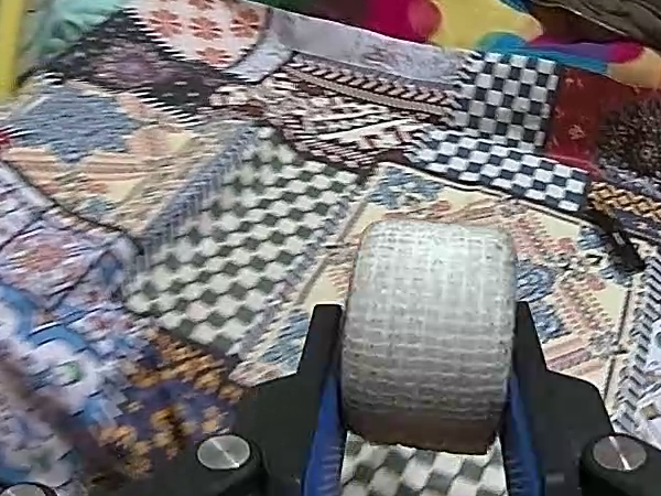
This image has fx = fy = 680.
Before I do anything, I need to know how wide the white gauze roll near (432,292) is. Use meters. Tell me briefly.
The true width of the white gauze roll near (432,292) is 0.024 meters.
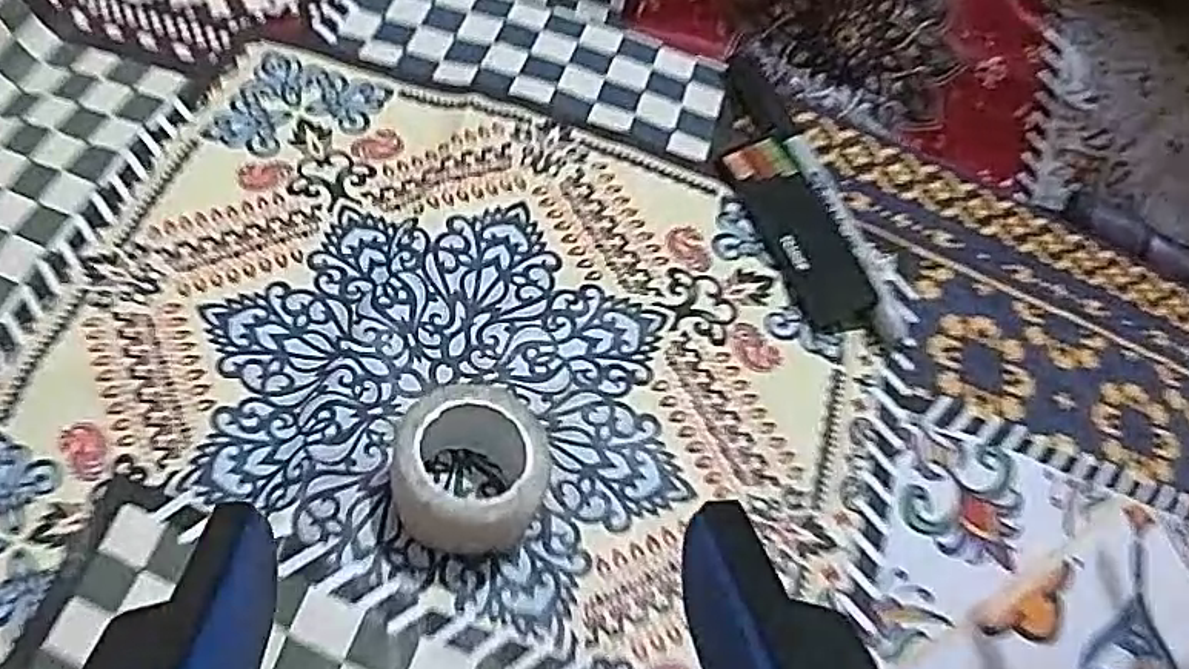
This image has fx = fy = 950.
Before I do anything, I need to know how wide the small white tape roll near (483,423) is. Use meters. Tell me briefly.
The true width of the small white tape roll near (483,423) is 0.037 meters.
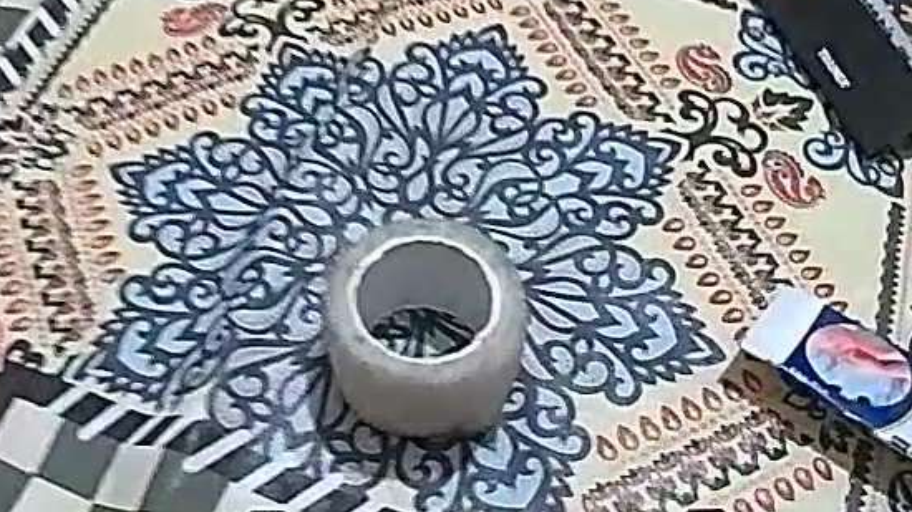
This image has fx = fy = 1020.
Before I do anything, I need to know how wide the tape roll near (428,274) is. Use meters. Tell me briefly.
The true width of the tape roll near (428,274) is 0.036 meters.
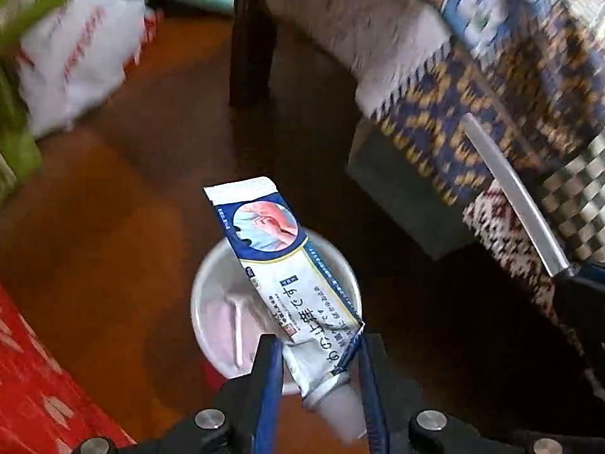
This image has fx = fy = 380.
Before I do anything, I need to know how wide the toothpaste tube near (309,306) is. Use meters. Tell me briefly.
The true width of the toothpaste tube near (309,306) is 0.026 meters.
